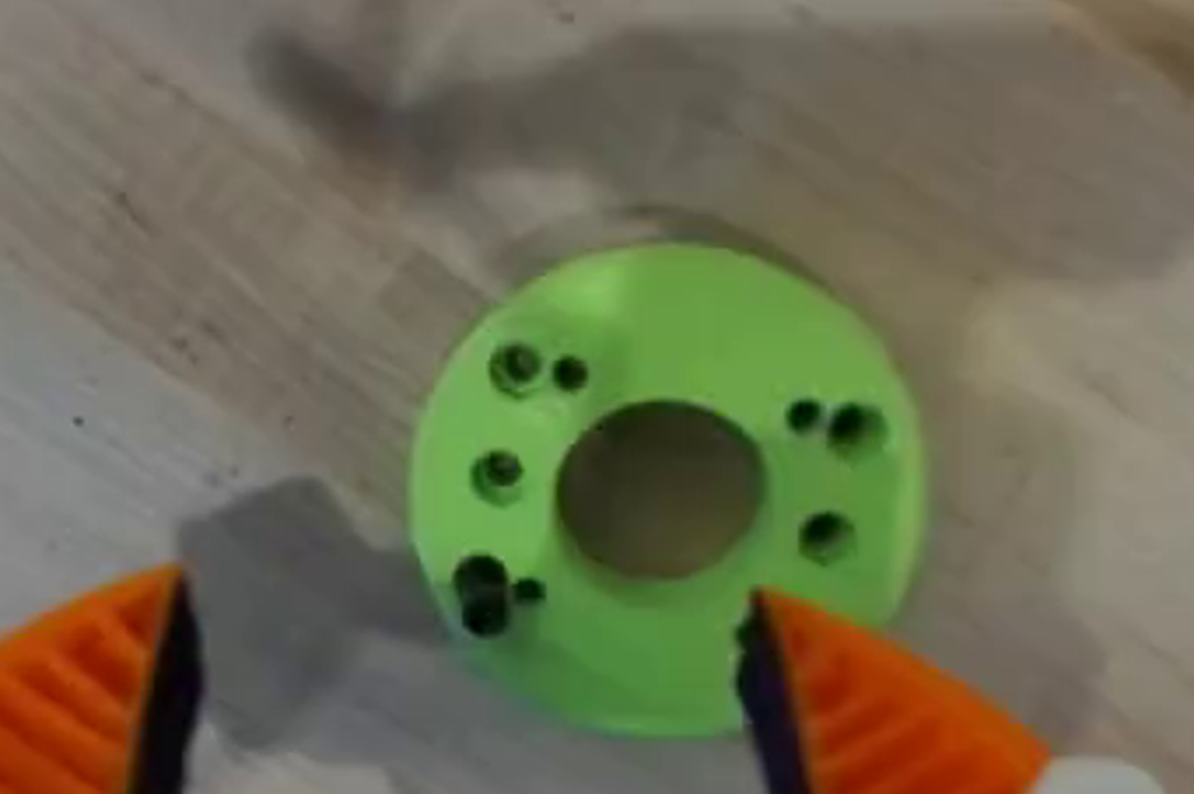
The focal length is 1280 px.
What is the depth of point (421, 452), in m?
0.23
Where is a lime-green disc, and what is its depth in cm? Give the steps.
Location: (670, 323)
Endpoints: (411, 489), (922, 489)
Size in the image = 922 − 411 = 511 px
Actual size ≈ 8.7 cm
Distance from the camera = focal length × actual size / size in the image = 1280 × 8.7 / 511 = 21.8 cm
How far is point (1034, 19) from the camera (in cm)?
21.3
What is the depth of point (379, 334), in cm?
24.0
